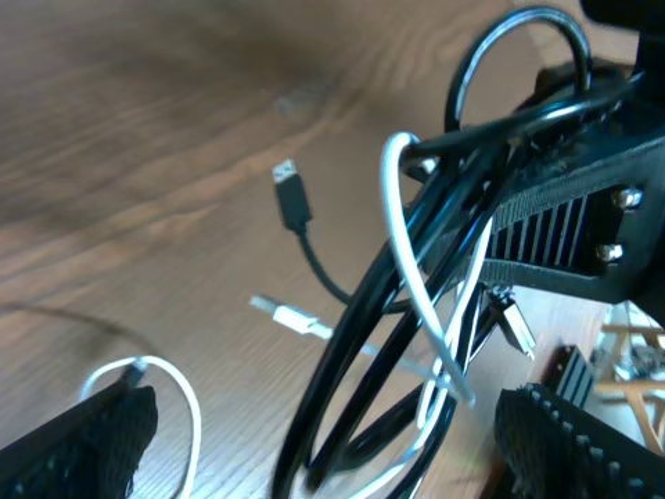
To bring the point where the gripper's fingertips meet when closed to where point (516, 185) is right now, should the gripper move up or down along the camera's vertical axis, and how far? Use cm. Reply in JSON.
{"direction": "up", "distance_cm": 5.2}

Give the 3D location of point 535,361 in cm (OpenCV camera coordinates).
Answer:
(24.9, 13.7, 55.2)

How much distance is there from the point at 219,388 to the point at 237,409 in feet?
0.067

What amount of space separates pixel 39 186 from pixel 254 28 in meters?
0.230

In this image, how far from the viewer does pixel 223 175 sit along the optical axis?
1.149ft

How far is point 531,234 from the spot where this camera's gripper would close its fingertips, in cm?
8.7

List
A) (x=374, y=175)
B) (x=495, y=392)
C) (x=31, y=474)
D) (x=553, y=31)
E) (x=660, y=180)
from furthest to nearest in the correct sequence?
(x=553, y=31), (x=495, y=392), (x=374, y=175), (x=660, y=180), (x=31, y=474)

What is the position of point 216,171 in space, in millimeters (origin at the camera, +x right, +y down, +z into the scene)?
(-90, -61, 348)

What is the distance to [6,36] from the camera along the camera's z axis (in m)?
0.279

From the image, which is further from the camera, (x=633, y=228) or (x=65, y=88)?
(x=65, y=88)

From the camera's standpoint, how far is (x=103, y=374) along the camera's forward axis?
0.272 meters

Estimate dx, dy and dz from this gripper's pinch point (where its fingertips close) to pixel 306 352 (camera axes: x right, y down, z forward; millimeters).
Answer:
(-19, 49, 267)

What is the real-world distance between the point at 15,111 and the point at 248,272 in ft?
0.596

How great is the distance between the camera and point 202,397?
0.306m

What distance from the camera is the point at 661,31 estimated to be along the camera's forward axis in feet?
0.417

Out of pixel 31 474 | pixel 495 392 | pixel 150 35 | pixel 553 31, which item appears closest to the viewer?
pixel 31 474

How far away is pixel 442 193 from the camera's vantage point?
0.416 ft

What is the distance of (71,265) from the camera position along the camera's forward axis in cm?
27.4

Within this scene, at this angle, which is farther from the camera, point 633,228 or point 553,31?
point 553,31

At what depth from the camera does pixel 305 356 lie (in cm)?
36.0

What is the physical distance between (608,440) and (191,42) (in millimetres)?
382

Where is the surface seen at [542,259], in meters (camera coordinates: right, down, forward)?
(0.068, 0.003, 0.145)

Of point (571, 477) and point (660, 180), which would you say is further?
point (660, 180)

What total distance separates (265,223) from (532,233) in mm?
253

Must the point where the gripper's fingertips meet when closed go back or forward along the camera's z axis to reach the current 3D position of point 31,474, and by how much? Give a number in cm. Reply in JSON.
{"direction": "back", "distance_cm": 3.3}

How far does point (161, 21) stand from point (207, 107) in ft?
0.240

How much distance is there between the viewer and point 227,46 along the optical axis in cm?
37.7
